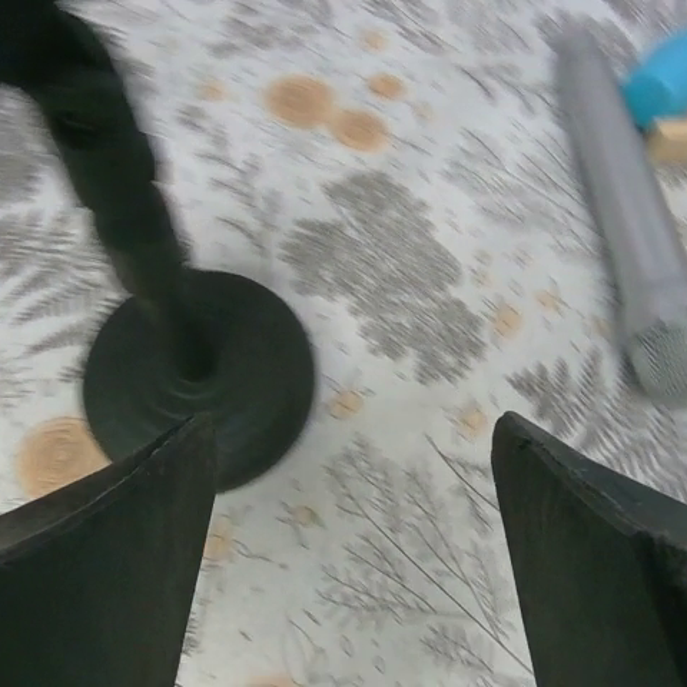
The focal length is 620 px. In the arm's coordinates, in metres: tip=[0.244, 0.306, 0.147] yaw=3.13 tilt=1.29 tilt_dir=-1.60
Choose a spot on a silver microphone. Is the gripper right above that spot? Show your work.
Silver microphone: at (677, 325)
Spot straight below the gripper: (335, 516)
Gap right in the picture ≈ 0.154 m
Gap up in the picture ≈ 0.080 m
Picture right, in the arm's axes = (cos(yaw), sin(yaw)) = (cos(3.13), sin(3.13)) = (-1.000, 0.012)
Picture up, in the arm's axes = (-sin(yaw), cos(yaw)) = (-0.012, -1.000)
Move = gap right · picture right + gap up · picture up = 0.154 · (-1.000, 0.012) + 0.080 · (-0.012, -1.000) = (-0.155, -0.078) m
Goal = tip + move = (0.244, 0.306) + (-0.155, -0.078) = (0.089, 0.228) m
Distance to move = √((-0.155)² + (-0.078)²) = 0.174 m
Lined up (within 0.02 m)? 0.174 ≥ 0.02, so no
